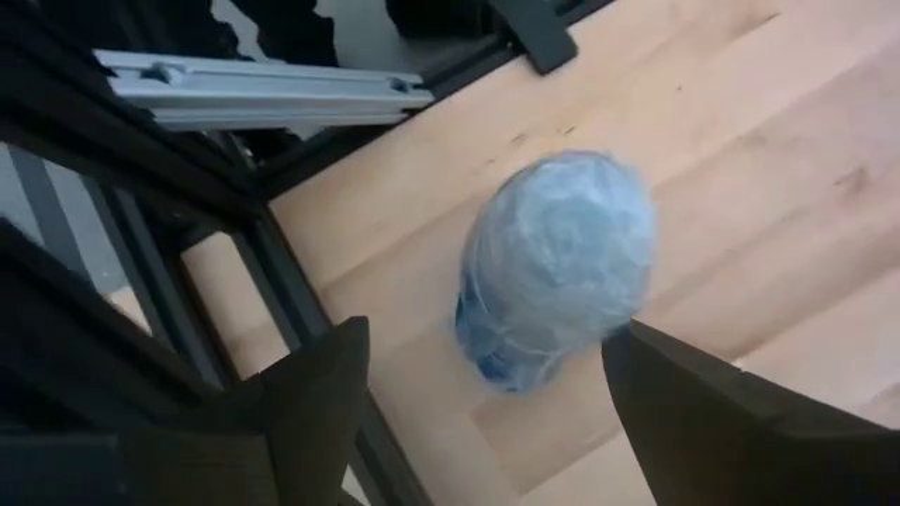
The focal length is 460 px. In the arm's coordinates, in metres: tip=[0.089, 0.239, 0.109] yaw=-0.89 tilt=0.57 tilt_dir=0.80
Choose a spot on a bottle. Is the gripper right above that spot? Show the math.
Bottle: pixel (560, 243)
Spot straight below the gripper: (487, 345)
Error right in the image ~ 0.017 m
Error up in the image ~ 0.021 m
Image right, in the arm's axes = (cos(yaw), sin(yaw)) = (cos(-0.89), sin(-0.89)) = (0.629, -0.777)
Image up, in the arm's axes = (-sin(yaw), cos(yaw)) = (0.777, 0.629)
Move = error right * image right + error up * image up = 0.017 * (0.629, -0.777) + 0.021 * (0.777, 0.629) = (0.027, 0.000) m
Target = tip + move = (0.089, 0.239) + (0.027, 0.000) = (0.116, 0.239) m
Length of the move = sqrt(0.027**2 + 0.000**2) = 0.027 m
Lined up (within 0.02 m)? 0.027 >= 0.02, so no
